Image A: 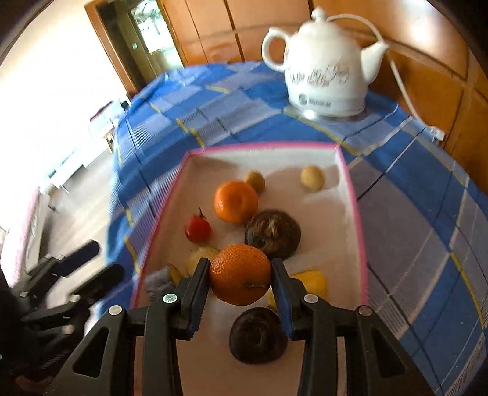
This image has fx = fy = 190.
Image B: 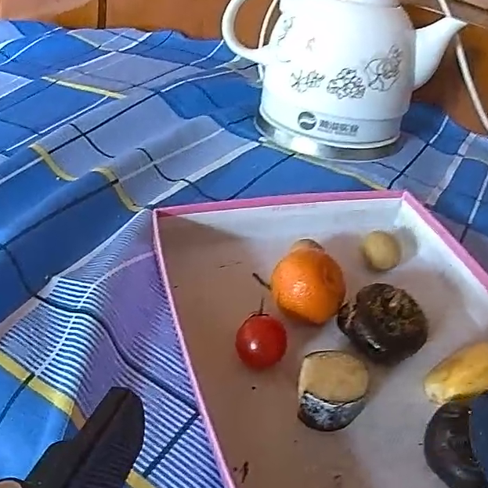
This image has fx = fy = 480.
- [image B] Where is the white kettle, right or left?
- right
